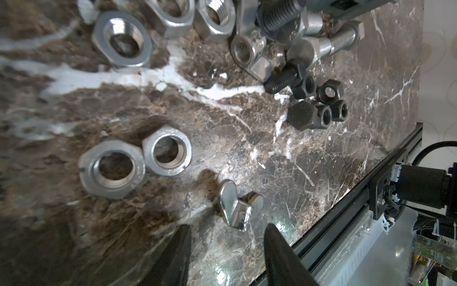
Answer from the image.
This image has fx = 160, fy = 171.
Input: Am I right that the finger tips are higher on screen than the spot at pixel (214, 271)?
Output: Yes.
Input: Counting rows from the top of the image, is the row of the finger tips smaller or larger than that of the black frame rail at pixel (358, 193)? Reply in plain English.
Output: The row number is larger for the finger tips.
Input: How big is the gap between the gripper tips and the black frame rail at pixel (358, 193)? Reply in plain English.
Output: Distance is 263 mm.
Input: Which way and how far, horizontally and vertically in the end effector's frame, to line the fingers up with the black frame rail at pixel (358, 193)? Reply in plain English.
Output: It's 210 mm right and 94 mm down.
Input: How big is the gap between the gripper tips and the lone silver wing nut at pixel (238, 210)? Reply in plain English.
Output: Distance is 17 mm.
